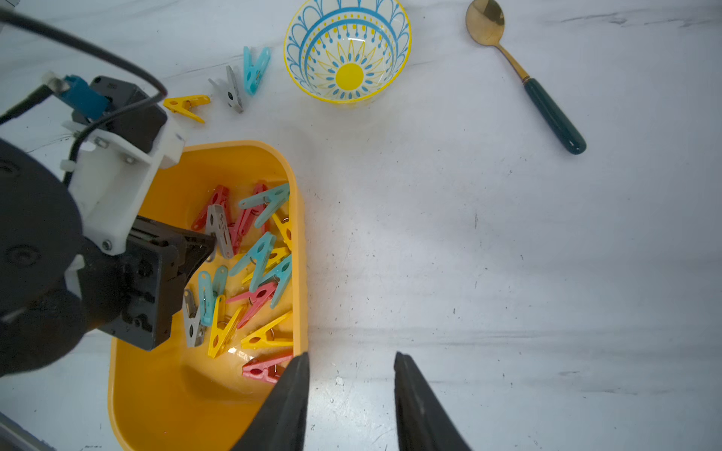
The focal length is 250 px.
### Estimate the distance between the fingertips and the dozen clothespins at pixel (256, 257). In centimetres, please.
18.3 cm

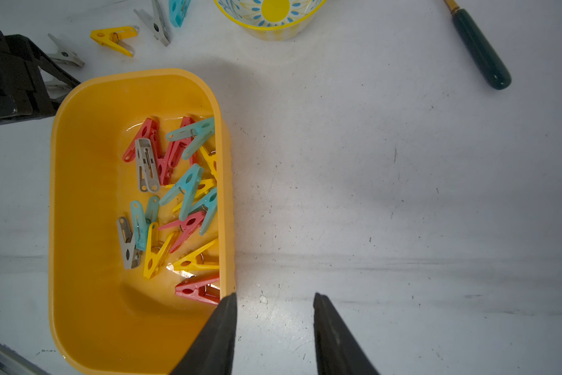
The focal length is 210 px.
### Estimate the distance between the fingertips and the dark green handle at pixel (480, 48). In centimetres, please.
29.3 cm

